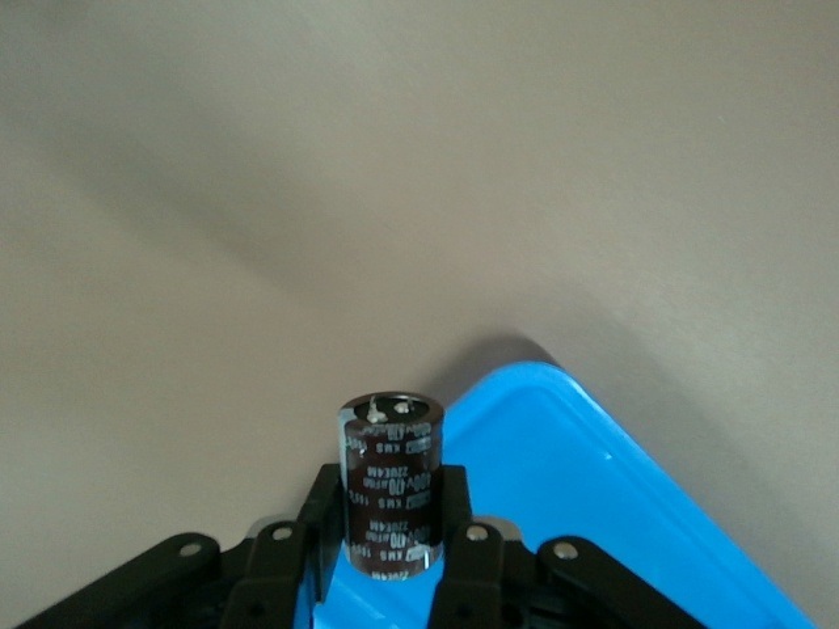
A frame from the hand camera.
measured depth of the dark brown capacitor - 136 millimeters
gripper opening for the dark brown capacitor - 27 millimeters
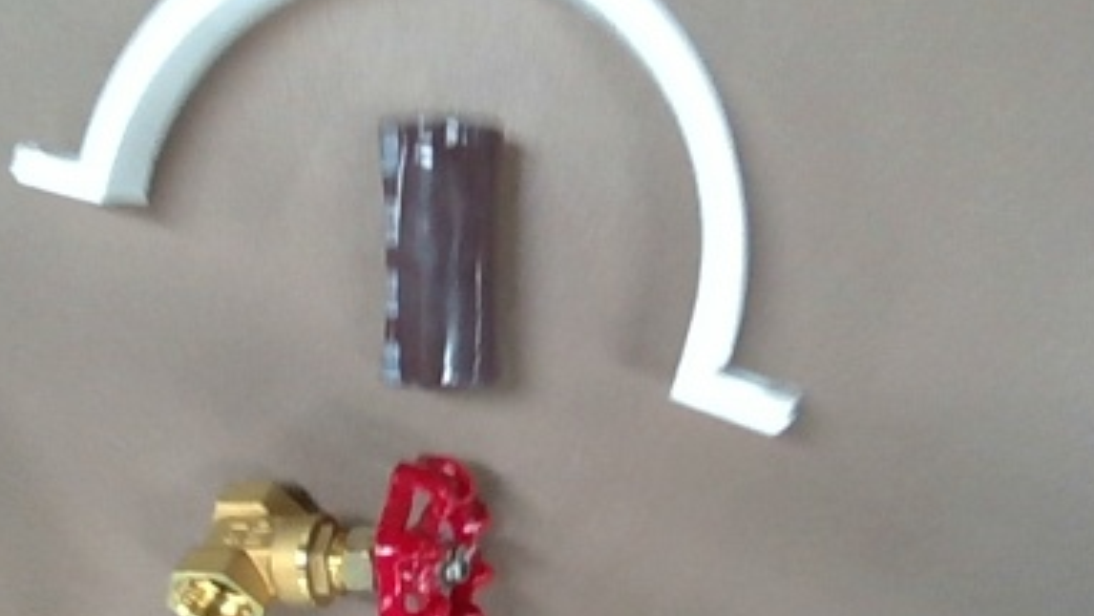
measured depth of the dark cylinder - 255 millimeters
gripper opening for the dark cylinder - 26 millimeters
